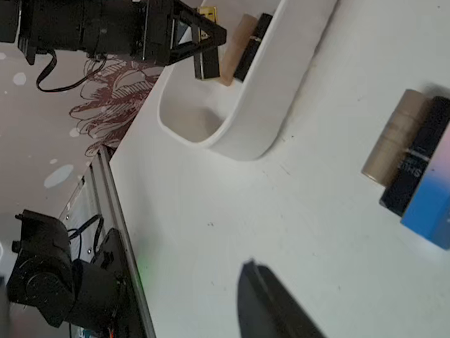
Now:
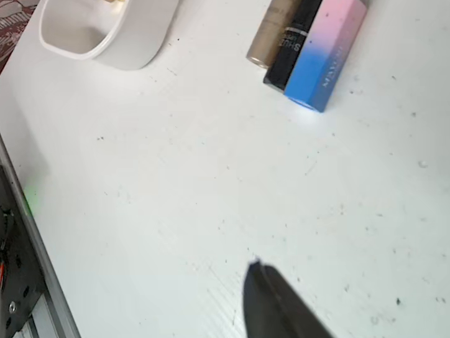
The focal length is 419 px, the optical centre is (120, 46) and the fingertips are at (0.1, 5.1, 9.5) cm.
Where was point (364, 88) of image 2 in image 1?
out of view
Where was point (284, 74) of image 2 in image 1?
[402, 200]
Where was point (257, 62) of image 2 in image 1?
[373, 180]
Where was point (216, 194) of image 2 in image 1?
[326, 314]
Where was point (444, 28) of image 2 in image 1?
out of view
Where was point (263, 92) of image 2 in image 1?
[379, 213]
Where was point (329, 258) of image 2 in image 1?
out of view
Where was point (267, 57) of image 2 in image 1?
[384, 177]
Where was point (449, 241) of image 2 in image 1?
out of view
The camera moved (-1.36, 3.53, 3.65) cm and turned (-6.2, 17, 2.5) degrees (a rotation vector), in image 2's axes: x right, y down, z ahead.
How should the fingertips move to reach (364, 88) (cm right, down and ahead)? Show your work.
Match in image 1: out of view, so can't triangulate
Depth: about 25.2 cm
Right of the camera: about 14.7 cm
Down from the camera: about 2.3 cm
Offset = (right, down, depth) - fingertips = (14.7, 2.3, 25.2) - (0.1, 5.1, 9.5) = (14.6, -2.8, 15.7) cm
Would closing now pinch that exact spot? no
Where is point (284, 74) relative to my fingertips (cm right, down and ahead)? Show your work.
Match in image 1: (402, 200)
Lens distortion: small, but non-square pixels can throw off triangulation
Depth: about 27.5 cm
Right of the camera = (x - centre x) * depth / focal length = (284 - 120) * 27.5 / 419 = 10.8 cm
Down from the camera = (y - centre y) * depth / focal length = (74 - 46) * 27.5 / 419 = 1.8 cm
Offset = (right, down, depth) - fingertips = (10.8, 1.8, 27.5) - (0.1, 5.1, 9.5) = (10.7, -3.3, 18.0) cm
Would closing now pinch that exact spot? no
